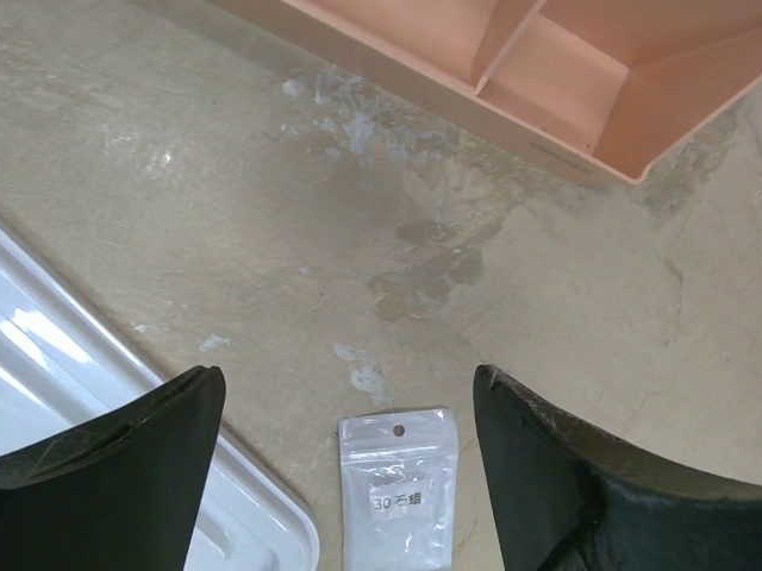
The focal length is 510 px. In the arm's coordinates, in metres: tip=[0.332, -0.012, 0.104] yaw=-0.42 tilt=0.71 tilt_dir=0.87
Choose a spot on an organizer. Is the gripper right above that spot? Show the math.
Organizer: pixel (585, 82)
Spot straight below the gripper: (310, 315)
Offset right in the picture ~ 0.131 m
Offset up in the picture ~ 0.109 m
Picture right, in the arm's axes = (cos(yaw), sin(yaw)) = (cos(-0.42), sin(-0.42)) = (0.913, -0.408)
Picture up, in the arm's axes = (-sin(yaw), cos(yaw)) = (0.408, 0.913)
Move = offset right * picture right + offset up * picture up = 0.131 * (0.913, -0.408) + 0.109 * (0.408, 0.913) = (0.164, 0.046) m
New position = tip + move = (0.332, -0.012) + (0.164, 0.046) = (0.496, 0.034) m
Distance to move = sqrt(0.164**2 + 0.046**2) = 0.170 m
Lined up (within 0.02 m)? 0.170 >= 0.02, so no
